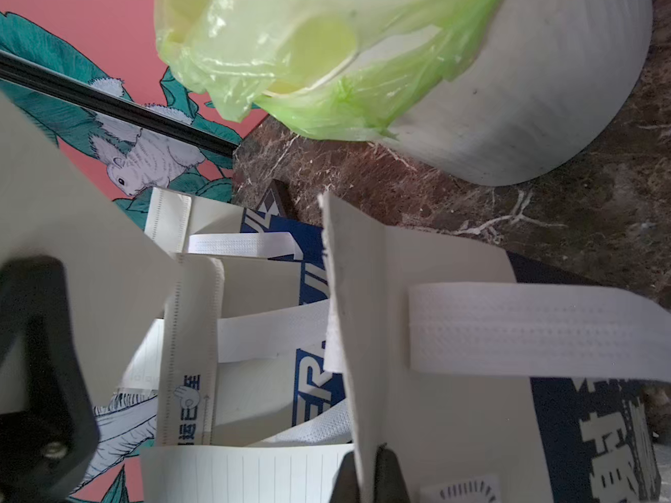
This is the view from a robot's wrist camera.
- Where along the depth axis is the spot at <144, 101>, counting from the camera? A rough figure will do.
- ~82 cm.
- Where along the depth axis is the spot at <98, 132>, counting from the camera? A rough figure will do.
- ~80 cm.
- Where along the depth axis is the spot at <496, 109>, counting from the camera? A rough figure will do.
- ~22 cm.
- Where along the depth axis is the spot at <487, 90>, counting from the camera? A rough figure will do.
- ~20 cm.
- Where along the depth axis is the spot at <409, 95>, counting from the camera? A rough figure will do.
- ~17 cm.
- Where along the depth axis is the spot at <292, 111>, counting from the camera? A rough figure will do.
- ~21 cm.
